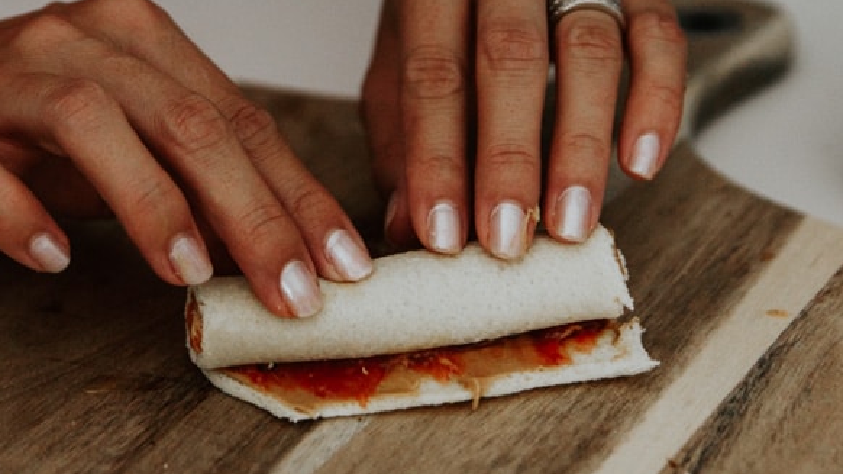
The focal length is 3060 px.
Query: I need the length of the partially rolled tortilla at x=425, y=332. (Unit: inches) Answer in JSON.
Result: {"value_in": 4.7}
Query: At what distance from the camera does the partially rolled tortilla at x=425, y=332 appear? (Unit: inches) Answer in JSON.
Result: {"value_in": 32.7}
